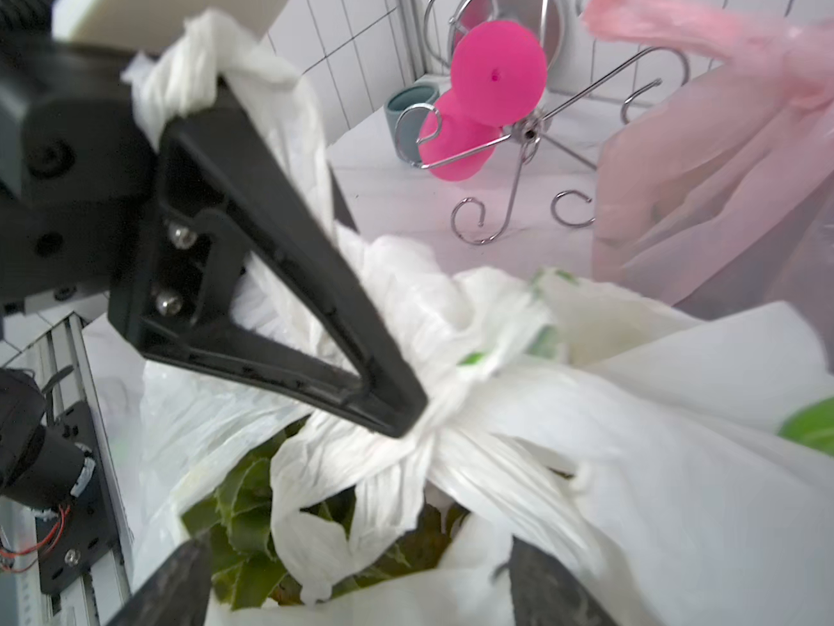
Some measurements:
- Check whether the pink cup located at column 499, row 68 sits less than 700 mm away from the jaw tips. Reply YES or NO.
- YES
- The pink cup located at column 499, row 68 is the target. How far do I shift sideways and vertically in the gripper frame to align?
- right: 111 mm, up: 101 mm
